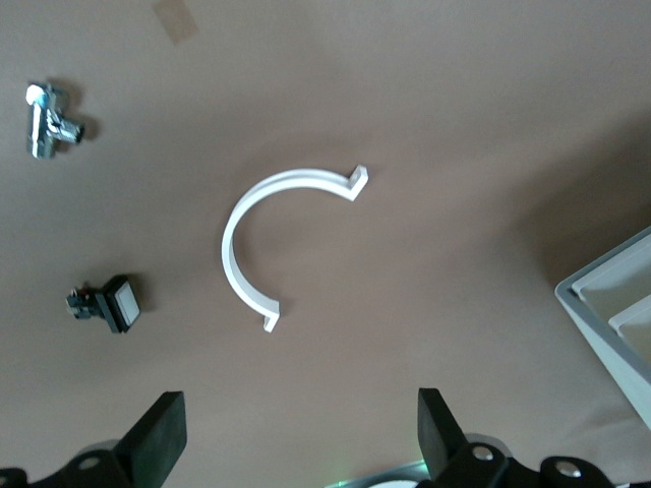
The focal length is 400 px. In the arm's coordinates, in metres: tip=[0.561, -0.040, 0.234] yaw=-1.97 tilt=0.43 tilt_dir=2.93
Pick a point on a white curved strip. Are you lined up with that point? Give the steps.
White curved strip: at (323, 180)
Spot straight below the gripper: (294, 191)
Gap right in the image ≈ 0.028 m
Gap up in the image ≈ 0.014 m
Image right, in the arm's axes = (cos(yaw), sin(yaw)) = (cos(-1.97), sin(-1.97)) = (-0.389, -0.921)
Image up, in the arm's axes = (-sin(yaw), cos(yaw)) = (0.921, -0.389)
Move = gap right × image right + gap up × image up = 0.028 × (-0.389, -0.921) + 0.014 × (0.921, -0.389) = (0.002, -0.031) m
Goal = tip + move = (0.561, -0.040) + (0.002, -0.031) = (0.563, -0.071) m
Distance to move = √(0.002² + (-0.031)²) = 0.031 m
Lined up (within 0.02 m)? 0.031 ≥ 0.02, so no
